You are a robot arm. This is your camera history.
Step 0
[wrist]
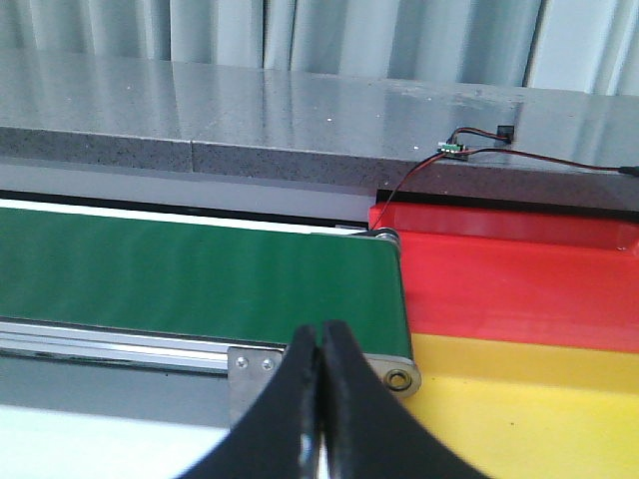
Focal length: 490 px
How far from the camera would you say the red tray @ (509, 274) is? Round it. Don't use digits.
Fifty-one centimetres.

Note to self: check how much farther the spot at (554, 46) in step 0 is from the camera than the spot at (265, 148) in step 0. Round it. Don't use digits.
Fifty-one centimetres.

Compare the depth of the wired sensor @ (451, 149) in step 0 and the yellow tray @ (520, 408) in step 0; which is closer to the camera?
The yellow tray.

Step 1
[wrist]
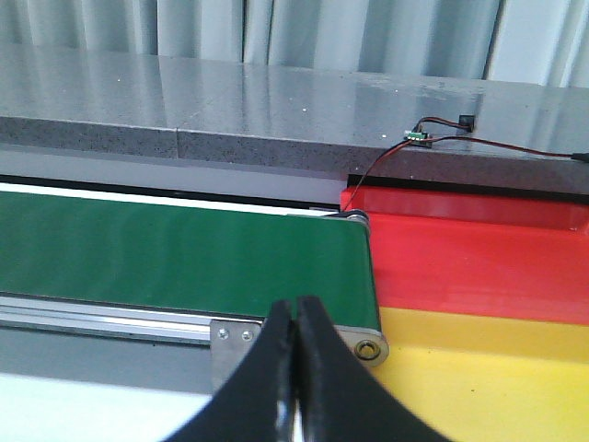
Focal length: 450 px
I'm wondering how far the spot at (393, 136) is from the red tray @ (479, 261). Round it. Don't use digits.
Nineteen centimetres.

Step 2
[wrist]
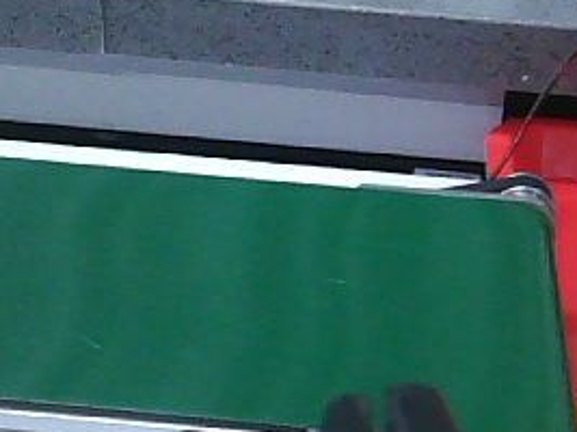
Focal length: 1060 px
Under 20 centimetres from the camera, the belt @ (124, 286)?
No.

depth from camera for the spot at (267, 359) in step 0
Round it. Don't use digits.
Twenty-nine centimetres.

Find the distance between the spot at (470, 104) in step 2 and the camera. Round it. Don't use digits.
Fifty-eight centimetres.

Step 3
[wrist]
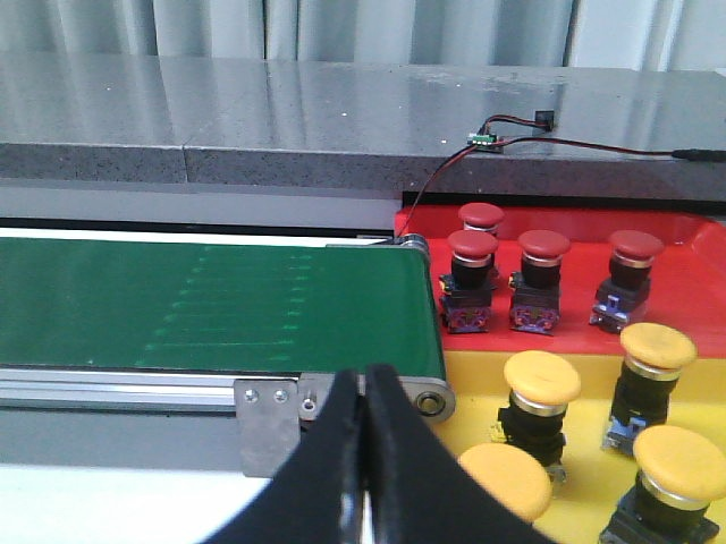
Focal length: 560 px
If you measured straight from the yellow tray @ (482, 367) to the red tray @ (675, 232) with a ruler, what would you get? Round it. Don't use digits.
Thirty-three centimetres.

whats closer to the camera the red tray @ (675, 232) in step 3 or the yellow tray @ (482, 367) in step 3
The yellow tray.

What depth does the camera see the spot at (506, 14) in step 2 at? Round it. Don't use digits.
Fifty-six centimetres.

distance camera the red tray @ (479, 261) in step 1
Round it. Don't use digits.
Fifty centimetres.

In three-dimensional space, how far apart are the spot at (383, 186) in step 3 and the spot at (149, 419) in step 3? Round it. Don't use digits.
Thirty-two centimetres.

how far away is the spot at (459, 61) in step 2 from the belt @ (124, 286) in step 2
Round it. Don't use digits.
Twenty-seven centimetres.

